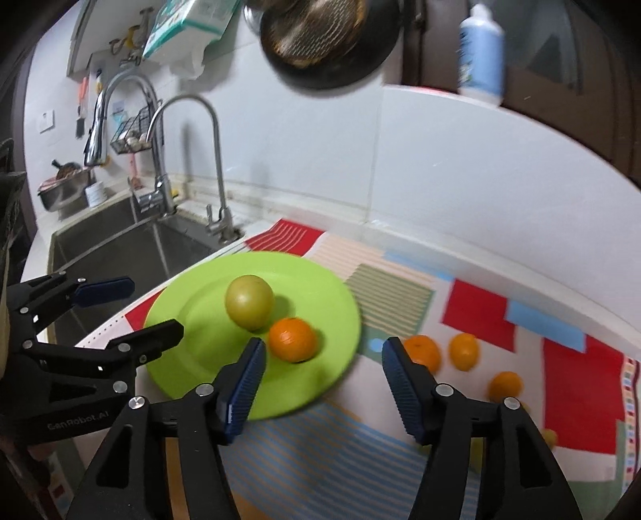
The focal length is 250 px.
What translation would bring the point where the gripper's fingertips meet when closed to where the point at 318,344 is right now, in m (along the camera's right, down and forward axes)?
(-0.006, 0.025, 0.083)

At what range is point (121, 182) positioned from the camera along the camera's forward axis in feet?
2.454

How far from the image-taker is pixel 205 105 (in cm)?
26.5

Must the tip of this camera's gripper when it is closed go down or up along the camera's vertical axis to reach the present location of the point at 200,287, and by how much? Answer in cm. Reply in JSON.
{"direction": "up", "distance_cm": 2.2}

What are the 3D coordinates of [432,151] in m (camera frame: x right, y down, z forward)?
(0.135, -0.155, 0.261)

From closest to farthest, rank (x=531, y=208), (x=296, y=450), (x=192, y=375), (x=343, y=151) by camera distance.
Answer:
(x=296, y=450), (x=192, y=375), (x=531, y=208), (x=343, y=151)

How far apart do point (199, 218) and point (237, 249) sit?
0.234 metres

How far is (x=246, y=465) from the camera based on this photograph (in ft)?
0.426

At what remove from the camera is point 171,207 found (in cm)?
52.4

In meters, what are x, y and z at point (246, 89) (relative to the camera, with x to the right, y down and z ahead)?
(-0.144, -0.343, 0.345)

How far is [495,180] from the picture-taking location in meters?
0.232

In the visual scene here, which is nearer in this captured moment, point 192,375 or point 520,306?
point 192,375

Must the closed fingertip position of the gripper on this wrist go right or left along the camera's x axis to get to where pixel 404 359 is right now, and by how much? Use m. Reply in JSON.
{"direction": "right", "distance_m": 0.033}

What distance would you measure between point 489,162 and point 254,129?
38.7 cm

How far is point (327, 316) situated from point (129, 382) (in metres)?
0.187

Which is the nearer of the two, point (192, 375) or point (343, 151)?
point (192, 375)

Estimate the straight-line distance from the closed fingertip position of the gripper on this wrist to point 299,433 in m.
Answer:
0.087

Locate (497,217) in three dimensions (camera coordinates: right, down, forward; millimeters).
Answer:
(221, -74, 252)

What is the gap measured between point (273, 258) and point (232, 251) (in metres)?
0.066

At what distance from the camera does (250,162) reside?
0.431 meters

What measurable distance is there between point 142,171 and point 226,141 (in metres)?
0.662

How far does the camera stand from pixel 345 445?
149 millimetres

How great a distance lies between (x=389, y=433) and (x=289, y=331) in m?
0.114

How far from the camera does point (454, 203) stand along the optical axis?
10.98 inches

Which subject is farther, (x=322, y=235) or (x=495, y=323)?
(x=322, y=235)

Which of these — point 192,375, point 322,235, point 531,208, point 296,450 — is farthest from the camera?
point 322,235

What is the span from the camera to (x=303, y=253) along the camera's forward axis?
1.175ft
